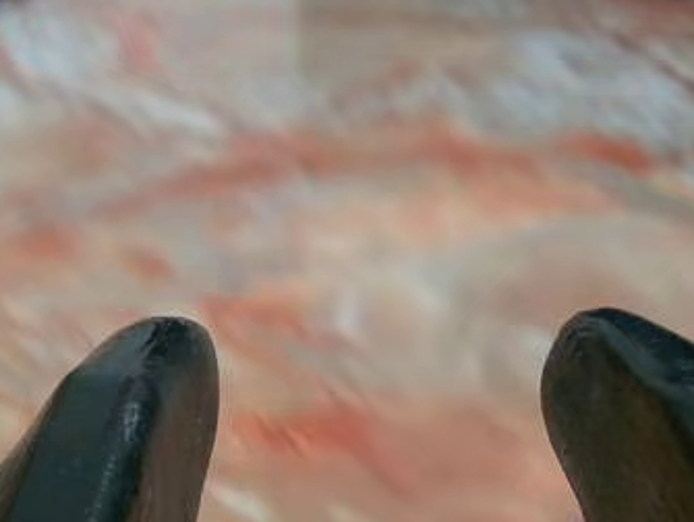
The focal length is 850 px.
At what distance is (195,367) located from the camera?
9.3 cm

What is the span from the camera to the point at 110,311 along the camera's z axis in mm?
329

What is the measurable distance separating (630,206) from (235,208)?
196 mm

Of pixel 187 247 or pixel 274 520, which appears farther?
pixel 187 247

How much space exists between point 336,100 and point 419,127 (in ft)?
0.203

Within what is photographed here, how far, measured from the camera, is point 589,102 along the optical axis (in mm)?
533

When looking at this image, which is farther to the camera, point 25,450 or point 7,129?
point 7,129

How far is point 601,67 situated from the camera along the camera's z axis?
0.591m

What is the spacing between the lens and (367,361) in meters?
0.309

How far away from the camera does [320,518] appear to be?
24.6 centimetres

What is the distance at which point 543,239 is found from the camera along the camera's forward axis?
388 millimetres

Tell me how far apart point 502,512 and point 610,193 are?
0.741ft

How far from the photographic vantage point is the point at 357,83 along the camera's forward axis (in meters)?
0.547

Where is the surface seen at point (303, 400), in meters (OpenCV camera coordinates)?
(-0.015, 0.049, 0.290)

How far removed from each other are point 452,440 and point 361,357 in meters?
0.051

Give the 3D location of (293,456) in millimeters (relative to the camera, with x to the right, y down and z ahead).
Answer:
(-17, 63, 267)

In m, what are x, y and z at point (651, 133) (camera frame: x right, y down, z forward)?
(0.178, -0.075, 0.495)

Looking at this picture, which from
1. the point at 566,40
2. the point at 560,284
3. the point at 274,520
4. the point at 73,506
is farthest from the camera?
the point at 566,40

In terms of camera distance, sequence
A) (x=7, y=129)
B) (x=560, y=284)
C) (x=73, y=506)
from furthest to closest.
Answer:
(x=7, y=129) → (x=560, y=284) → (x=73, y=506)

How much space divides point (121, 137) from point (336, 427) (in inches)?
10.30

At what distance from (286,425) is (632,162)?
274mm

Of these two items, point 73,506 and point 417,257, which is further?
point 417,257

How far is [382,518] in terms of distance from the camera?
0.247 m
